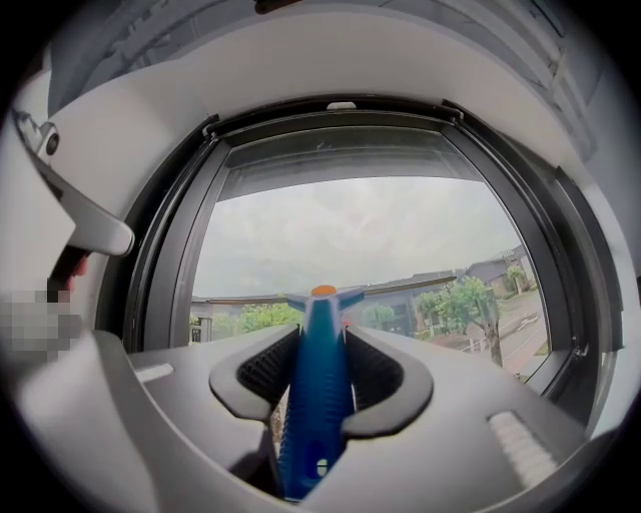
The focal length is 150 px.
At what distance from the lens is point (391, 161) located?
34.8 cm

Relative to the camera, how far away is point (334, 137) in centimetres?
39.3

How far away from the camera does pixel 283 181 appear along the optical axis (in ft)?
1.173

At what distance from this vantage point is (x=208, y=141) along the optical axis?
1.007ft

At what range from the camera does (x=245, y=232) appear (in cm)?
32.6

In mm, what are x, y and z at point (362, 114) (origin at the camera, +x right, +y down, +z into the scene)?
(113, -408, 346)

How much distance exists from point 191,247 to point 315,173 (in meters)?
0.339

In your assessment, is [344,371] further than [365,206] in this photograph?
No

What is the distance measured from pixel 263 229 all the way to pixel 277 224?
1.35 inches

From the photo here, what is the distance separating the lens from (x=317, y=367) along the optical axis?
2.90 inches

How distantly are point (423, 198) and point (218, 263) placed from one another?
506 millimetres

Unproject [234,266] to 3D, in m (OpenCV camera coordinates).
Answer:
(-0.199, 0.029, 0.311)

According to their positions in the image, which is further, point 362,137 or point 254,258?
point 362,137

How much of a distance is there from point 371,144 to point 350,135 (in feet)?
0.244

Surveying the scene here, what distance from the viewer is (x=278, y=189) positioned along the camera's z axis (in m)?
0.352

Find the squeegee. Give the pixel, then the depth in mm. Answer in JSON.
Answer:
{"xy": [317, 346], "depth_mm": 87}

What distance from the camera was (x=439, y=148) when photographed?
35.7cm

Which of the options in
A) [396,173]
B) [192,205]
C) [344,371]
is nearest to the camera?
[344,371]
